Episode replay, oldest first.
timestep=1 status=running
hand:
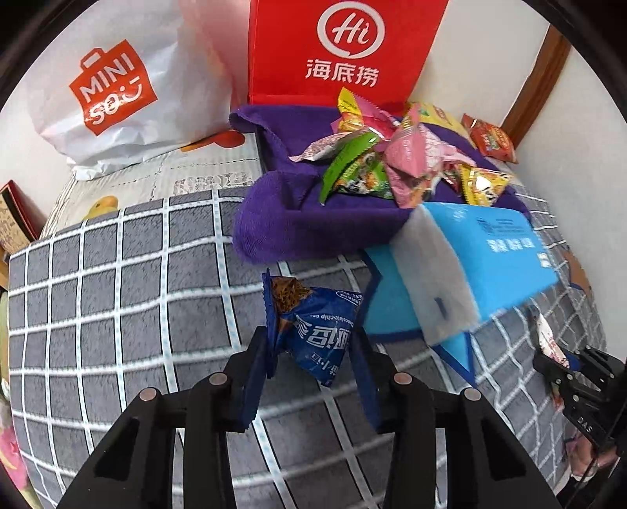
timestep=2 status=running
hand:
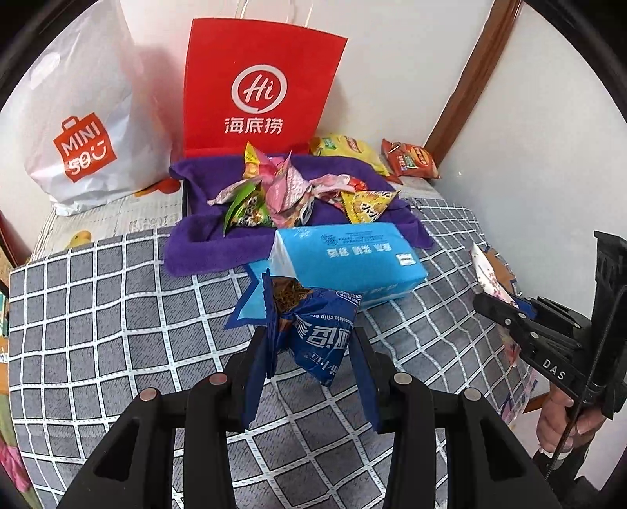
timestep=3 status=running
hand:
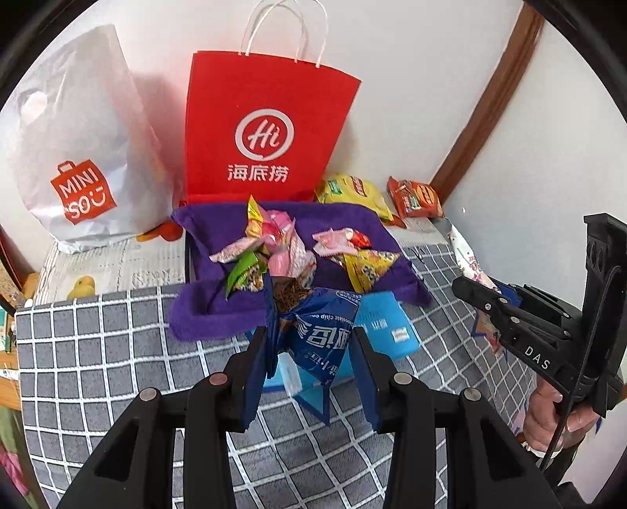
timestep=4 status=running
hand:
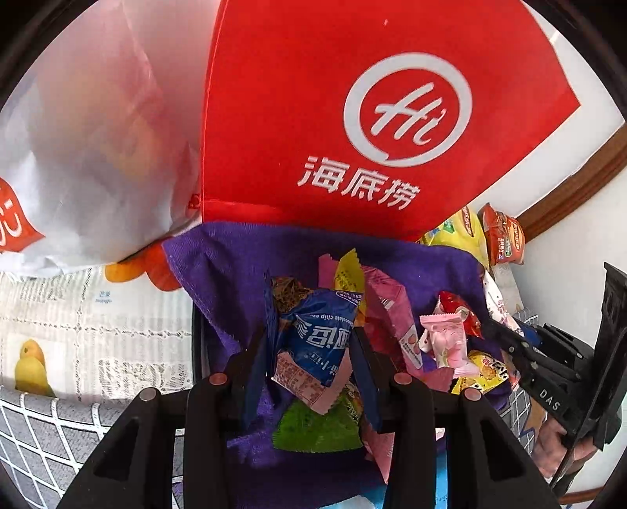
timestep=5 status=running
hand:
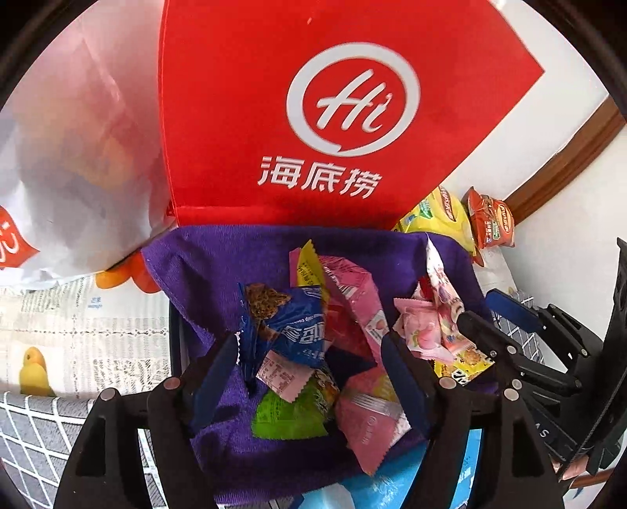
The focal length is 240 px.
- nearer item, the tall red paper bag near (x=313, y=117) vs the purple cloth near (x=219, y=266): tall red paper bag
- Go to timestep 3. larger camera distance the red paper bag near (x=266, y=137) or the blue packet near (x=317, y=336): red paper bag
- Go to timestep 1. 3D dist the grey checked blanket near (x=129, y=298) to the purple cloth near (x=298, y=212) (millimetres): 129
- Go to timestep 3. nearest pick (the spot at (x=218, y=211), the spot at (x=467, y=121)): spot at (x=218, y=211)
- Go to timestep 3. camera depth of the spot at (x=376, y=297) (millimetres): 286
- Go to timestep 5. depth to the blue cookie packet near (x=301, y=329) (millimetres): 127
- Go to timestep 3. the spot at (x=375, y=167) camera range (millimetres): 552
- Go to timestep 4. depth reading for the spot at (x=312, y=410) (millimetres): 126
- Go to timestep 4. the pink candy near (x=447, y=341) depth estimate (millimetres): 182
